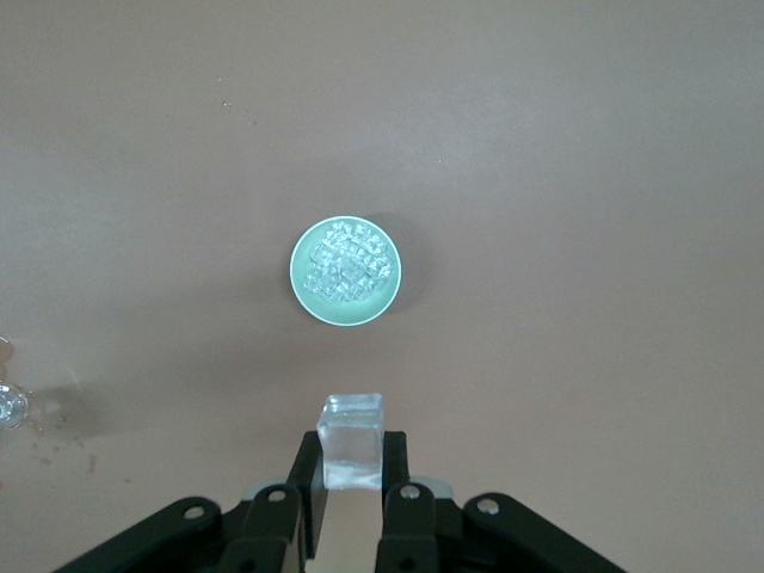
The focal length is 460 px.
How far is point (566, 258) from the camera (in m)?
0.607
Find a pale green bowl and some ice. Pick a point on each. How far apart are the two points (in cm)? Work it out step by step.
Pale green bowl: pixel (351, 313), depth ≈ 58.2 cm
Ice: pixel (351, 423), depth ≈ 15.0 cm
Gap across the image ≈ 3.3 cm
Depth gap = 58.2 − 15.0 = 43.2 cm
Distance = √(gap across the image² + depth gap²) = √(3.3² + 43.2²) = 43.3 cm
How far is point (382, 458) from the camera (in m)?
0.136
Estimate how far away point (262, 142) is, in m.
0.576
